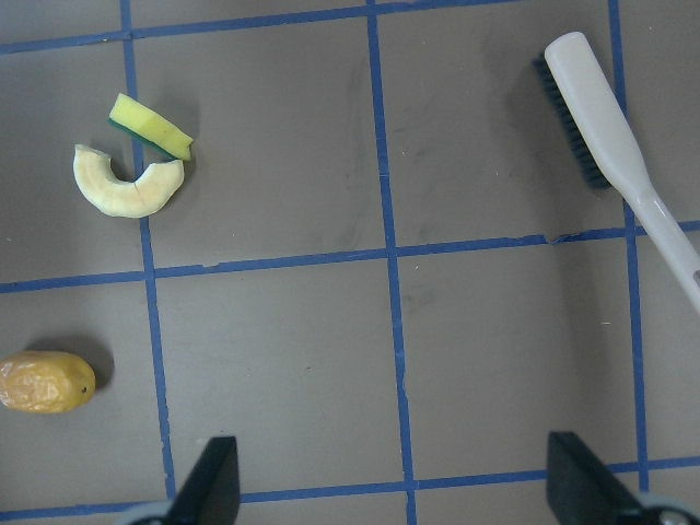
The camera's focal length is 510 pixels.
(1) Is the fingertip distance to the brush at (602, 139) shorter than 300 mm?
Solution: nope
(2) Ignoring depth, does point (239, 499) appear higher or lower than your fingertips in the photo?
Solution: lower
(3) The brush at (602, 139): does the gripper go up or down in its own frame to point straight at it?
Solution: up
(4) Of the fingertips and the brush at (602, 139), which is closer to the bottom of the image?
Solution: the fingertips
